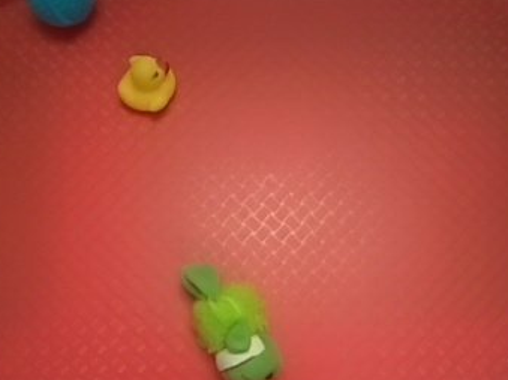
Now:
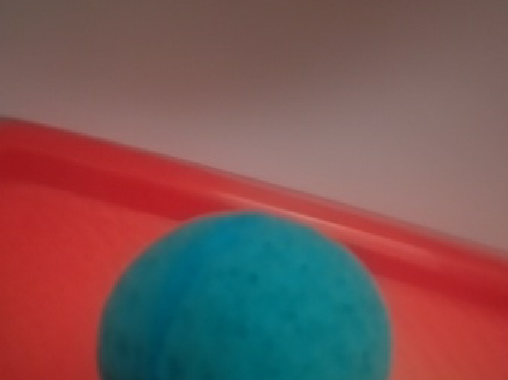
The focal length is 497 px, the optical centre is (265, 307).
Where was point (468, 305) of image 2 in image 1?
out of view
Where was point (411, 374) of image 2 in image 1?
[296, 25]
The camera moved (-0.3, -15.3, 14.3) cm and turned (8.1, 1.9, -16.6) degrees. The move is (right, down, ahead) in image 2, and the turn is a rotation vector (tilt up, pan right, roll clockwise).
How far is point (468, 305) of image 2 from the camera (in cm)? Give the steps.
Match in image 1: out of view, so can't triangulate
Estimated depth ≈ 20.1 cm
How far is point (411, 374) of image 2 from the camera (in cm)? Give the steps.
Match in image 1: (296, 25)
Lens distortion: too large to triangulate
Estimated depth ≈ 19.5 cm
